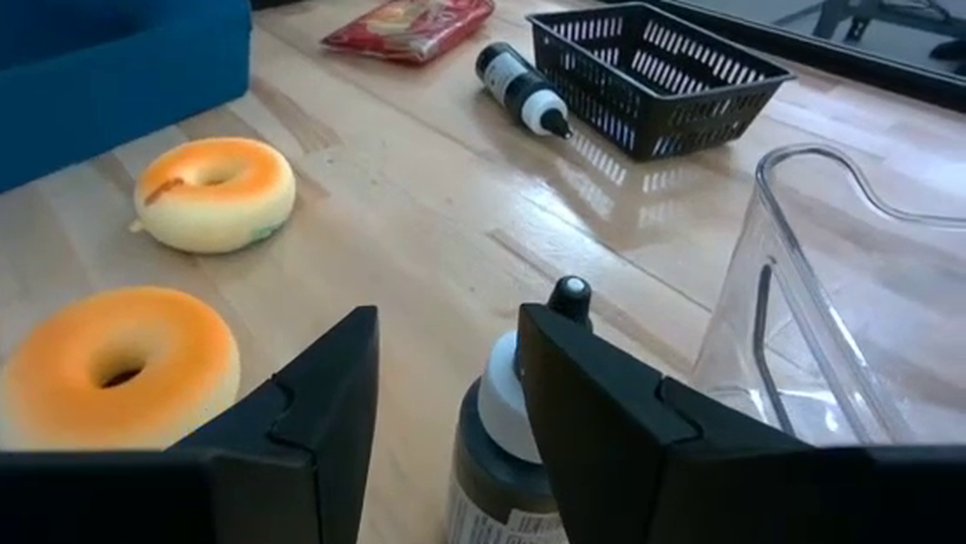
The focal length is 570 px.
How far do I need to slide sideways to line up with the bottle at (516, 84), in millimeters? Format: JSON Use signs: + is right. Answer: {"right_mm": 64}
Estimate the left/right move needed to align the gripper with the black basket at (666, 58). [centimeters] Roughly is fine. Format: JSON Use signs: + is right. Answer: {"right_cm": 19}
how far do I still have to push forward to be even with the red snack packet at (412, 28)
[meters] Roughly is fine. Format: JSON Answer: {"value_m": 0.44}
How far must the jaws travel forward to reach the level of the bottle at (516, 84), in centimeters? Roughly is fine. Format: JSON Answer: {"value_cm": 31}
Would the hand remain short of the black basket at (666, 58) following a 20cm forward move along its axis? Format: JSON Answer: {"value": true}
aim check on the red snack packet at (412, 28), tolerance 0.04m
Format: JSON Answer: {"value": false}
